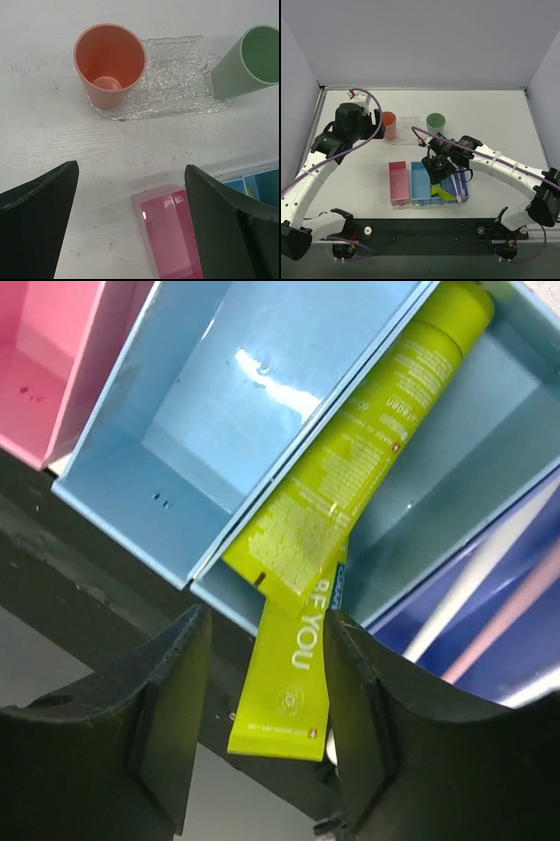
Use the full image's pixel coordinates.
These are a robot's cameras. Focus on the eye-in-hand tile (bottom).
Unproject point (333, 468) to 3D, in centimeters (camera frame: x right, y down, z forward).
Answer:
(2.2, -3.8, 19.1)

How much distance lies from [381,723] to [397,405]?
14.4cm

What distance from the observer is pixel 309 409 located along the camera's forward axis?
233mm

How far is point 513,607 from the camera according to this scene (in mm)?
217

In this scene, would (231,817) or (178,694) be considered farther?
(231,817)

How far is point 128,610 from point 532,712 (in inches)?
12.83

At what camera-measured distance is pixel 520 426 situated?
201 millimetres

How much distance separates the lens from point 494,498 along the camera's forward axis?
177 millimetres

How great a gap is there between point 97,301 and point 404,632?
238 millimetres

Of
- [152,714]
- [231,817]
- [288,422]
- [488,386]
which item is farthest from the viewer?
[231,817]

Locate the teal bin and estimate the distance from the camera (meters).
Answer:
(511,409), 0.214 meters

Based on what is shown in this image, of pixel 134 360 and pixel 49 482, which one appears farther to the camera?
pixel 49 482

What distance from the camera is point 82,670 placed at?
0.378 meters

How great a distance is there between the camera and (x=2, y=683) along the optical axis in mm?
407

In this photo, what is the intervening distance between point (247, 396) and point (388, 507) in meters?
0.095

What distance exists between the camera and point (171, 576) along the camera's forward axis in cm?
21.1

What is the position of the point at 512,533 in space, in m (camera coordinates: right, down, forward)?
(0.108, -0.013, 0.213)

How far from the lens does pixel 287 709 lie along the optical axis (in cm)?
20.5
